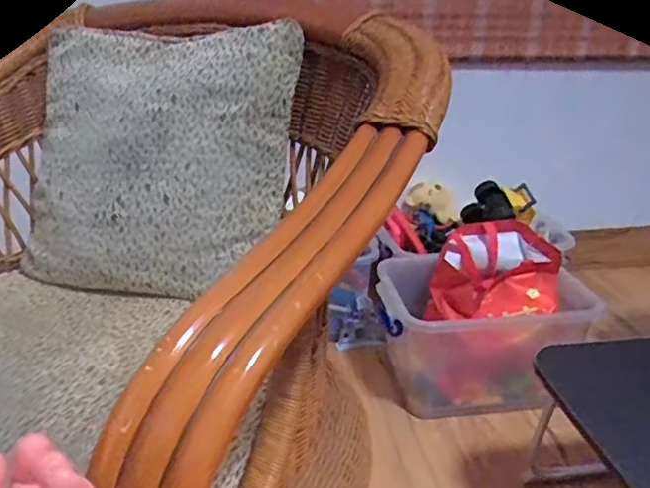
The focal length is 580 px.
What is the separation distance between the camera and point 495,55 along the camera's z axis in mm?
1639

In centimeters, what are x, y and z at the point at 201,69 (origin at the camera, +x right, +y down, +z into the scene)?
(-17.4, -24.7, 81.7)

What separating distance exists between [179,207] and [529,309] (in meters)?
0.886

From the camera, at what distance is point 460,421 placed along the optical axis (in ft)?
4.020

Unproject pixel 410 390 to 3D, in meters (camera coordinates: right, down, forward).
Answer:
(0.186, 0.319, 1.257)

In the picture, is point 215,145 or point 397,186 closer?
point 397,186

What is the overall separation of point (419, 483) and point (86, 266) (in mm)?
707

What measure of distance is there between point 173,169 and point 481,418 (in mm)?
845

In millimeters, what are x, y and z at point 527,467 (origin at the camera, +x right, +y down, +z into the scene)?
(390, 432, 1117)

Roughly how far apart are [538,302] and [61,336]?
1037mm

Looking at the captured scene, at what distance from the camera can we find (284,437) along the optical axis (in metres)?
0.567

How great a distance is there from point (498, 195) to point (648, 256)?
1.019m

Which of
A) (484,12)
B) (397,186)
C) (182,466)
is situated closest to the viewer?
(182,466)

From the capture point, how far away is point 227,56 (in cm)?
81.7

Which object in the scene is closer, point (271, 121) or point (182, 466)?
point (182, 466)

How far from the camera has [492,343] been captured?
1.222 metres

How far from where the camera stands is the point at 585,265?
2.103m

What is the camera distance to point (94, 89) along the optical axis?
2.901 feet

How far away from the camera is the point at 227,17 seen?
3.031 ft

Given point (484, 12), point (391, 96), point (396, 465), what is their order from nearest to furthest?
point (391, 96), point (396, 465), point (484, 12)

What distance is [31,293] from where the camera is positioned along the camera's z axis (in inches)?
34.46

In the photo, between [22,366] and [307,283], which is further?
[22,366]

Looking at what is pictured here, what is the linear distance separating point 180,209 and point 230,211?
67mm
